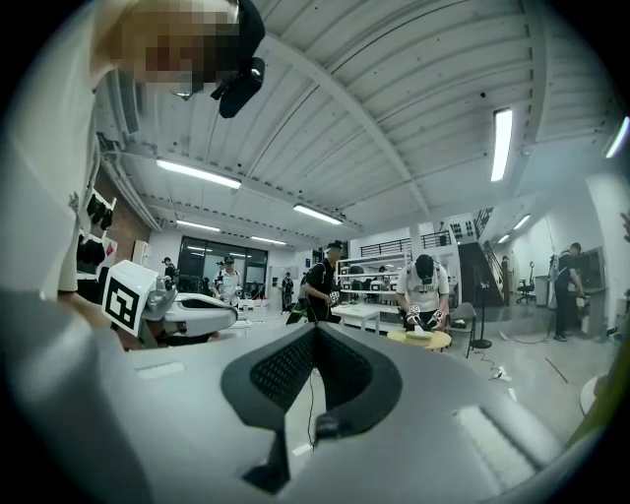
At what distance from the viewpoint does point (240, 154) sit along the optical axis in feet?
5.664

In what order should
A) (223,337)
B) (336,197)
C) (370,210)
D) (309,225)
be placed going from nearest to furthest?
(223,337)
(336,197)
(370,210)
(309,225)

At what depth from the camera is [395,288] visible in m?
2.838

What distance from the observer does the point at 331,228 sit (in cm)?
443.4

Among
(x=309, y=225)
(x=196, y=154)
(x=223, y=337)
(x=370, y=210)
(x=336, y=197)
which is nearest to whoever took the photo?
(x=223, y=337)

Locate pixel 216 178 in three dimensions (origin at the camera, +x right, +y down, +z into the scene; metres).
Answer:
(-1.354, -0.965, 1.658)

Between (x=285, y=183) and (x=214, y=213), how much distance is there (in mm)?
2455

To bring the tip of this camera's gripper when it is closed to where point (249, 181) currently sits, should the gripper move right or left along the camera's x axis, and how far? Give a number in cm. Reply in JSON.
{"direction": "left", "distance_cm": 110.8}

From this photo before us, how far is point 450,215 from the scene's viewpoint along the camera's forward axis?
7.952 ft

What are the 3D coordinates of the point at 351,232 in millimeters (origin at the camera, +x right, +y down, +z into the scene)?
(1096, -550, 4547)

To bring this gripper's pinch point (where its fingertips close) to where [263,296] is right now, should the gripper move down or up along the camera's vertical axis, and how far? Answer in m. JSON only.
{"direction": "down", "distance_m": 1.795}

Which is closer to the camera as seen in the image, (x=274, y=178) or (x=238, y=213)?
(x=274, y=178)

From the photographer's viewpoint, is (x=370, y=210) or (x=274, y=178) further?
(x=370, y=210)

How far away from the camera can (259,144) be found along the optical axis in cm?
160.0

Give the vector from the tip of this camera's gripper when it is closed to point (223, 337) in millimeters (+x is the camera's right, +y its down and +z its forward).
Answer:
(-965, 856, 1169)

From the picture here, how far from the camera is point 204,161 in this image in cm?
173.3

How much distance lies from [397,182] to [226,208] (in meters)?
3.741

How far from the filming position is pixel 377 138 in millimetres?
1257

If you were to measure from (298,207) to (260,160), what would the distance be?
37.62 inches

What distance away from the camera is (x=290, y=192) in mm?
2672

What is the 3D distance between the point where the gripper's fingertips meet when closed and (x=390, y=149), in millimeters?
1910

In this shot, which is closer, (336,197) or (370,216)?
(336,197)

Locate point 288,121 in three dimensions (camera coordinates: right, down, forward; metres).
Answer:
(-0.305, -1.411, 1.309)

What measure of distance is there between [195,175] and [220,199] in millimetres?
1459

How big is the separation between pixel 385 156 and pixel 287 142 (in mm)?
1294

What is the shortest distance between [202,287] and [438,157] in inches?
272.82

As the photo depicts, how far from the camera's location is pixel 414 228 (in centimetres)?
305.5
